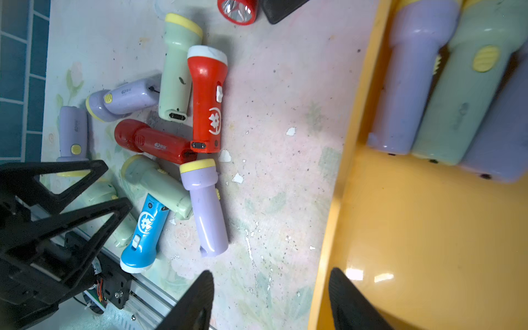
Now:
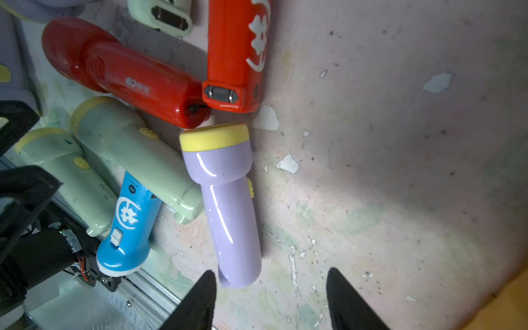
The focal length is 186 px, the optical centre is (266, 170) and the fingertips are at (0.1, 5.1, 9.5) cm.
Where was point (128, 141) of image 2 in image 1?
[151, 175]
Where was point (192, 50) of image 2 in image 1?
[187, 128]
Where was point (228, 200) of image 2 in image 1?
[205, 198]
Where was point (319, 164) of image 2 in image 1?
[252, 175]
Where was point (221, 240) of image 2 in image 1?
[202, 223]
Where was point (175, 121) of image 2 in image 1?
[177, 161]
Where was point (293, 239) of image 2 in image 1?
[246, 224]
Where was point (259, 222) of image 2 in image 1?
[225, 217]
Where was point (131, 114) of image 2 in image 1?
[153, 162]
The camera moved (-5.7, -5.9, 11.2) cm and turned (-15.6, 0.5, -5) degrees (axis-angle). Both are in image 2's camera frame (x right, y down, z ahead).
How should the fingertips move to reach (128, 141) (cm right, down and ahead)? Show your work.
Match in image 1: (151, 175)
Lens distortion: small, but non-square pixels can throw off triangulation
Depth by eye ≈ 15.1 cm
Right of the camera ≈ -11.2 cm
Down from the camera ≈ -2.2 cm
From the fingertips = (right, down, depth) − fingertips = (-11.2, -2.2, 15.1) − (0.1, 5.1, 9.5) = (-11.3, -7.3, 5.6) cm
Is that point where the fingertips would close? no
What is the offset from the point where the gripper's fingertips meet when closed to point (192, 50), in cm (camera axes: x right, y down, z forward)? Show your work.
Match in image 1: (187, 128)
Lens distortion: small, but non-square pixels can throw off triangulation
Depth by eye ≈ 14.6 cm
Right of the camera ≈ -5.8 cm
Down from the camera ≈ -8.8 cm
From the fingertips = (right, down, depth) − fingertips = (-5.8, -8.8, 14.6) − (0.1, 5.1, 9.5) = (-5.9, -13.9, 5.1) cm
Is that point where the fingertips would close? no
